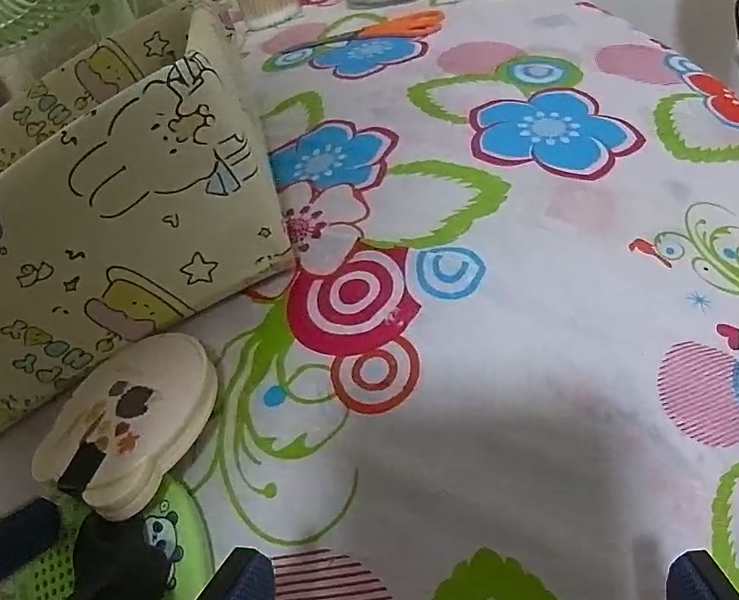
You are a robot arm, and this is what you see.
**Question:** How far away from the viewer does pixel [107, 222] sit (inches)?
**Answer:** about 6.8 in

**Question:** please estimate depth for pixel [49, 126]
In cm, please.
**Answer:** about 26.7 cm

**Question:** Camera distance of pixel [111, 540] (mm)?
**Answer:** about 148 mm

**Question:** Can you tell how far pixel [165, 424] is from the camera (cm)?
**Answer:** about 16.7 cm

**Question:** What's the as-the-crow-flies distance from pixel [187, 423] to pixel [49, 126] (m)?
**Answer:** about 0.218 m

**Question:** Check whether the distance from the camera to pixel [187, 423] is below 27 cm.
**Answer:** yes

